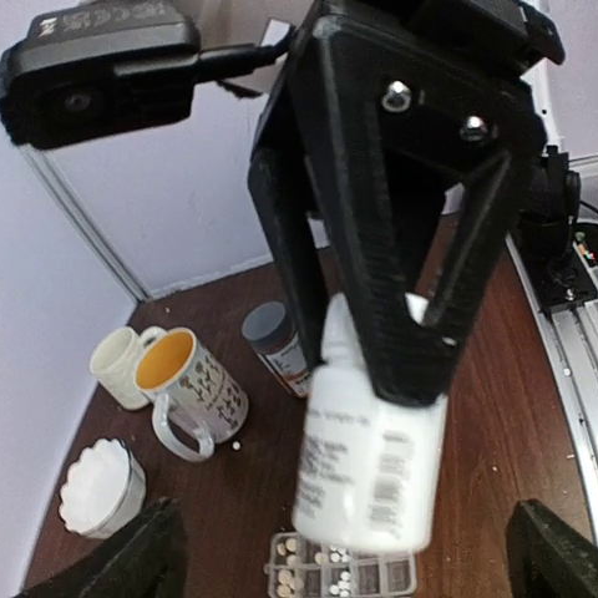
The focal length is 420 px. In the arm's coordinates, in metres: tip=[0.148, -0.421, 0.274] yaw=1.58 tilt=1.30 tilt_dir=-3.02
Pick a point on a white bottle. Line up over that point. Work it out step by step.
White bottle: at (370, 464)
Going straight down, the gripper lands at: (348, 529)
Error right in the picture ~ 0.015 m
Error up in the picture ~ 0.003 m
Picture right, in the arm's axes = (cos(yaw), sin(yaw)) = (cos(1.58), sin(1.58)) = (-0.009, 1.000)
Picture up, in the arm's axes = (-sin(yaw), cos(yaw)) = (-1.000, -0.009)
Move = error right * picture right + error up * picture up = 0.015 * (-0.009, 1.000) + 0.003 * (-1.000, -0.009) = (-0.003, 0.015) m
New position = tip + move = (0.148, -0.421) + (-0.003, 0.015) = (0.145, -0.406) m
Length of the move = sqrt((-0.003)**2 + 0.015**2) = 0.015 m
Lined up already (within 0.02 m)? 0.015 < 0.02, so yes
